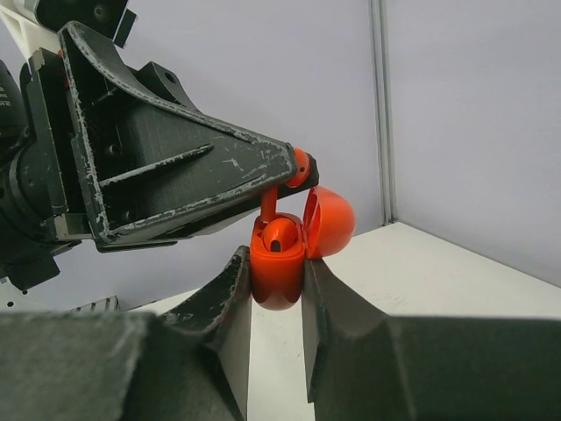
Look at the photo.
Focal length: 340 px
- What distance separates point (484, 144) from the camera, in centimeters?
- Around 63.7 centimeters.
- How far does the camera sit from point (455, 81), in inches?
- Approximately 26.0 inches.
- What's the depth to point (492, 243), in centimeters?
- Close to 67.7 centimeters.
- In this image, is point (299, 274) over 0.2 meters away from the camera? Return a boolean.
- False
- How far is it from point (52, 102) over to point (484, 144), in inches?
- Roughly 27.2 inches.
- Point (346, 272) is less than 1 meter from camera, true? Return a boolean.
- True
